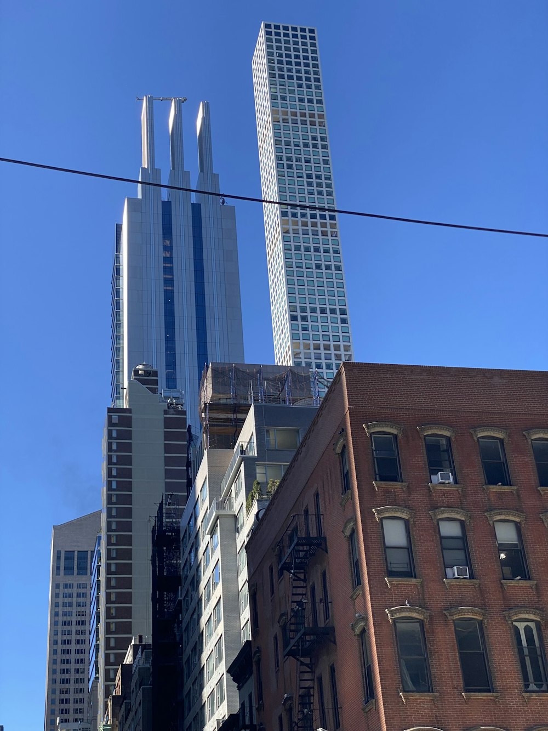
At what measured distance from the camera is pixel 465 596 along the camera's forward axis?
38375mm

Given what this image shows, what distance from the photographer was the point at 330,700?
42438 millimetres

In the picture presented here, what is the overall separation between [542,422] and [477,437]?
3227 mm

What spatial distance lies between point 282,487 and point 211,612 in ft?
97.5

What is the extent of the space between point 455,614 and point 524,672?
10.8 feet

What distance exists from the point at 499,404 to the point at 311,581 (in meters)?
11.7

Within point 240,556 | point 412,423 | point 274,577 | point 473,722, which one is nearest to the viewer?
point 473,722

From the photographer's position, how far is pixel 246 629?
70.2 metres

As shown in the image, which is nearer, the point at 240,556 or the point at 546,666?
the point at 546,666

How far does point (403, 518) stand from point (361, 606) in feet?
12.7

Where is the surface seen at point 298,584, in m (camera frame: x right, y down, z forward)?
(1.19, 10.46, 48.28)

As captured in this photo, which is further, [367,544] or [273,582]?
[273,582]

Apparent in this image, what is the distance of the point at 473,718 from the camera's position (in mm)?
35812

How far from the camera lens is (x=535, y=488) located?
42.0 metres

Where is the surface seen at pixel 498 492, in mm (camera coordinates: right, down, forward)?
(9222, 5202, 41562)

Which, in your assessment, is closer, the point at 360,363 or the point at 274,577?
the point at 360,363

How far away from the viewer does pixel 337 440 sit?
42812 mm

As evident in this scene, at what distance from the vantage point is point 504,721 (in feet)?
118

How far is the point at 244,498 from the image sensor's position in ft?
241

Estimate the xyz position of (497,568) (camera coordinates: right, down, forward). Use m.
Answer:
(8.73, 7.93, 39.53)

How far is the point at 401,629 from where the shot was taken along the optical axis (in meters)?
37.1

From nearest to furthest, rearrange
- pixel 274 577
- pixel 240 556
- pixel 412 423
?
1. pixel 412 423
2. pixel 274 577
3. pixel 240 556

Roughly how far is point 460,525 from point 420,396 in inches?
232
